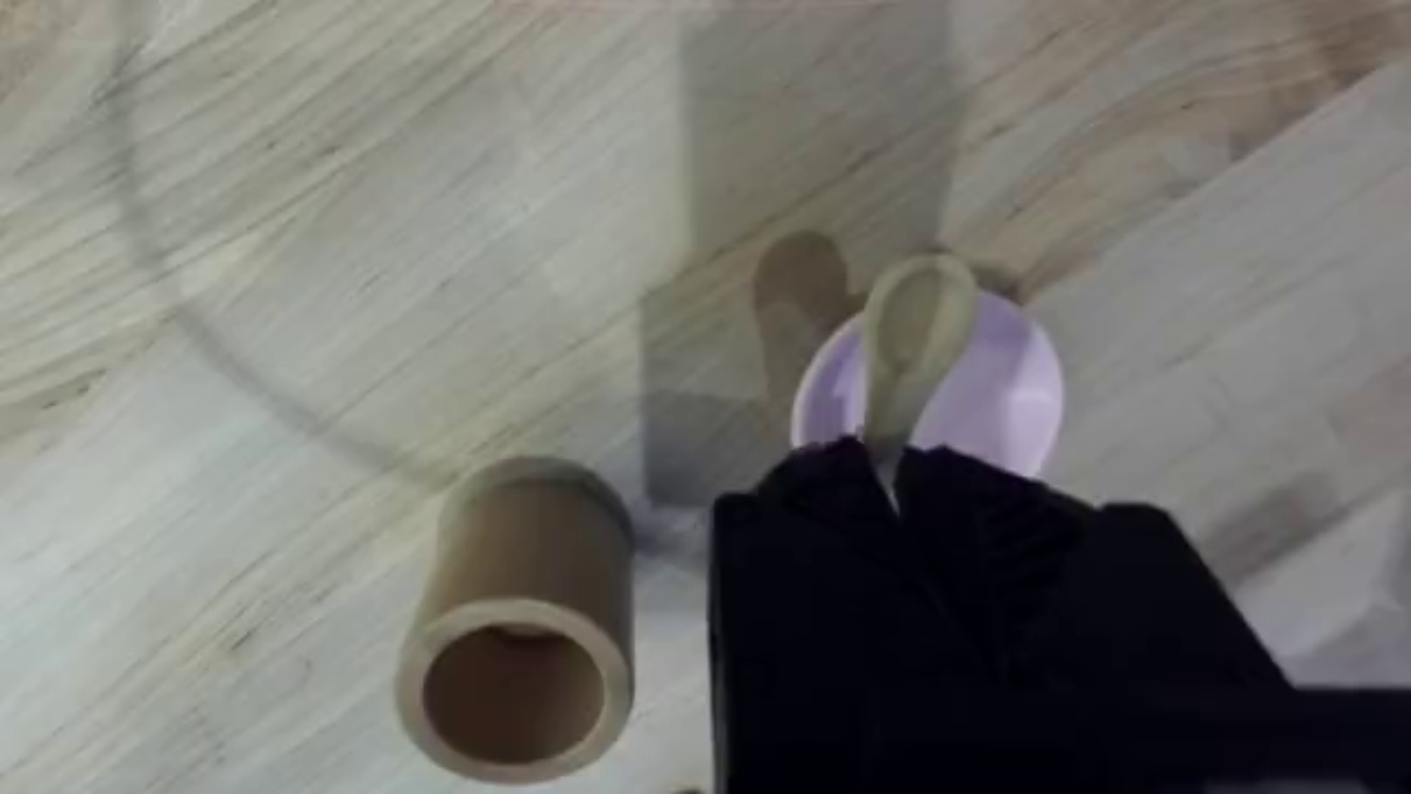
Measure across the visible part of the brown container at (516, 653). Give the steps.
Actual size: about 5.2 cm
Opposite edges: (415, 620), (629, 620)
Size in the image = 629 - 415 = 214 px
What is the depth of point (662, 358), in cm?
22.7
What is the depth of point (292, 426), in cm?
22.4
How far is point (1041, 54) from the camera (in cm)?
20.5
